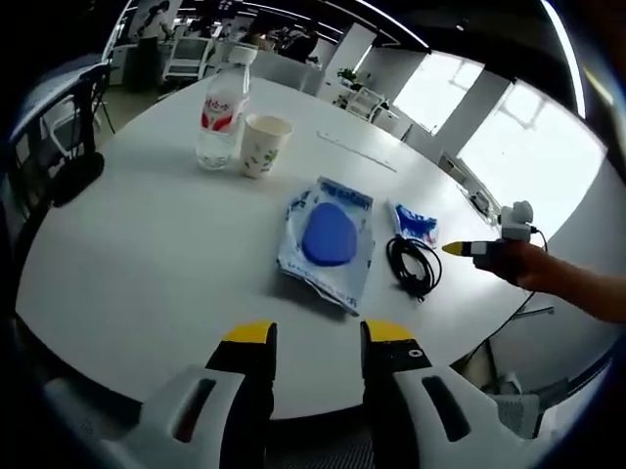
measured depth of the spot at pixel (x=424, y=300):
0.266 metres
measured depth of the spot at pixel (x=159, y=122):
0.267 metres
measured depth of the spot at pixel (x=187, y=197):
0.208 metres
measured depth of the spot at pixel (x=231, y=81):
0.174 metres
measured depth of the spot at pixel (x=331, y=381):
0.155 metres
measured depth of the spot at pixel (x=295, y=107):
0.616 metres
